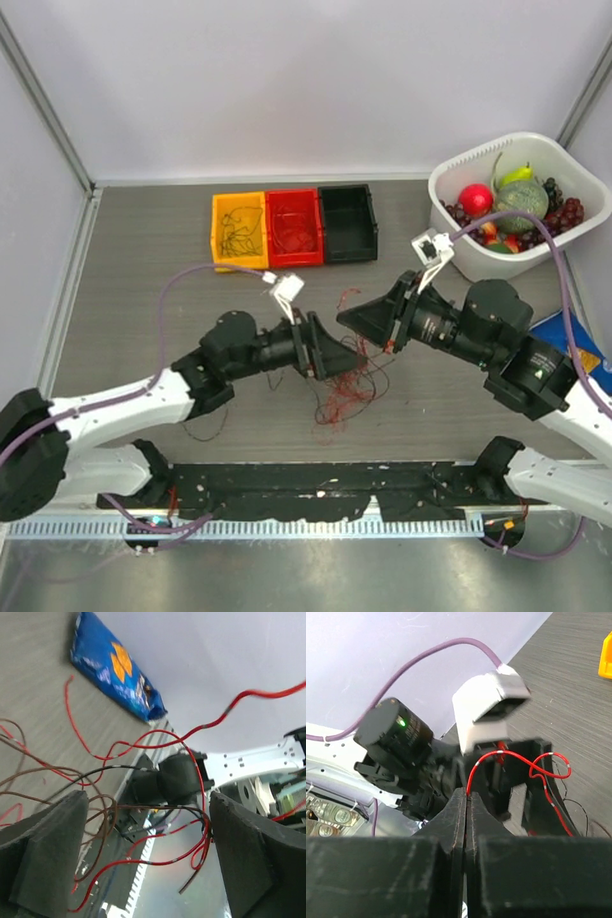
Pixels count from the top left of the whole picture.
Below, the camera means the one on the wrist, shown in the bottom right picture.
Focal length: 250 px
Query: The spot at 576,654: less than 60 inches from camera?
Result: Yes.
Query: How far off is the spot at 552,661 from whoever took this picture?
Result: 24.6 inches.
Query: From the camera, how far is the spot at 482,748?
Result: 8.8 inches.
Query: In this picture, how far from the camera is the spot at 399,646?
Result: 26.2 inches.
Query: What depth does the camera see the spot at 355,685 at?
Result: 26.5 inches.
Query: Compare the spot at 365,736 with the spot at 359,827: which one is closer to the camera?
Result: The spot at 365,736.
